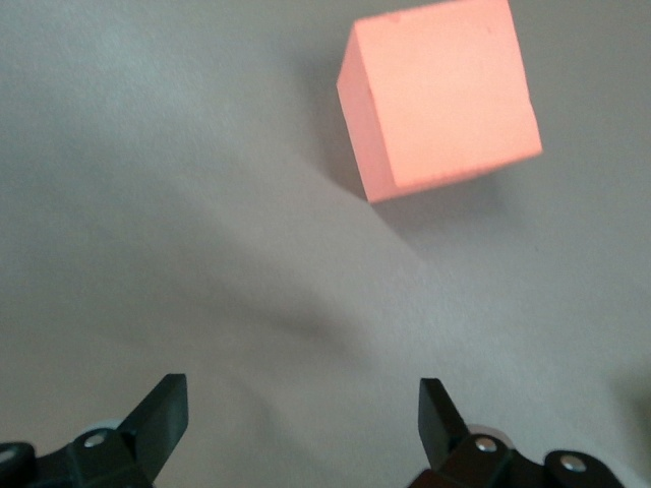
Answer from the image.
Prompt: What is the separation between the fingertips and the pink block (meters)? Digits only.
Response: 0.124

